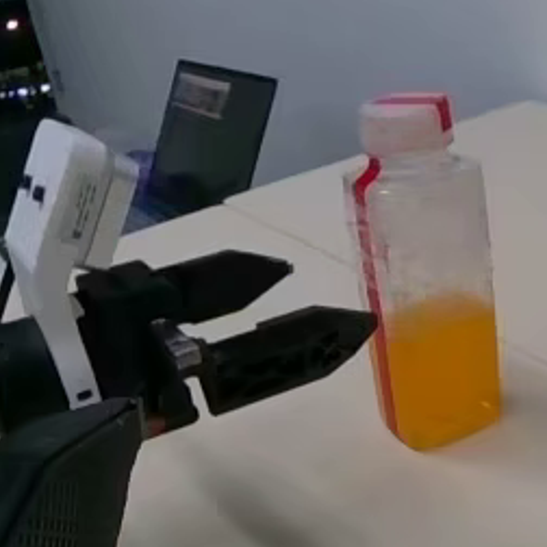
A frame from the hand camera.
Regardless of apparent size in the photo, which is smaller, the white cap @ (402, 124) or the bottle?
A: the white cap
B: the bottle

A

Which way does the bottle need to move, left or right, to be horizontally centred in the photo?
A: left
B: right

A

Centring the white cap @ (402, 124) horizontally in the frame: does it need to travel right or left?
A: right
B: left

B

